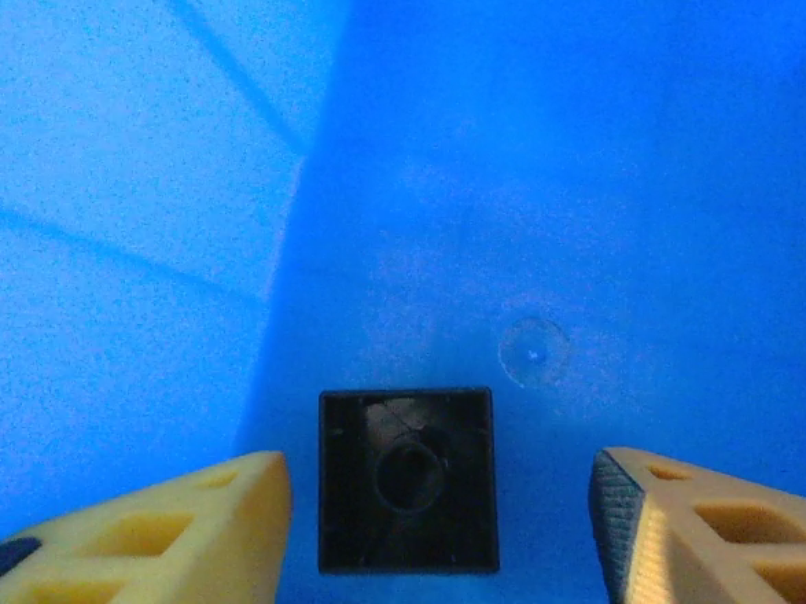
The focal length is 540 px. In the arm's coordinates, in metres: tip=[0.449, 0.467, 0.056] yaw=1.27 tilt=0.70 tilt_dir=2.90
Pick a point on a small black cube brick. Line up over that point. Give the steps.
Small black cube brick: at (407, 478)
Going straight down, the gripper lands at: (442, 476)
Error right in the picture ≈ -0.006 m
Error up in the picture ≈ 0.000 m
Picture right, in the arm's axes = (cos(yaw), sin(yaw)) = (cos(1.27), sin(1.27)) = (0.296, 0.955)
Picture up, in the arm's axes = (-sin(yaw), cos(yaw)) = (-0.955, 0.296)
Move = error right × picture right + error up × picture up = -0.006 × (0.296, 0.955) + 0.000 × (-0.955, 0.296) = (-0.002, -0.006) m
New position = tip + move = (0.449, 0.467) + (-0.002, -0.006) = (0.447, 0.461) m
Length of the move = √((-0.002)² + (-0.006)²) = 0.006 m
Lined up before the move (within 0.02 m)? 0.006 < 0.02, so yes
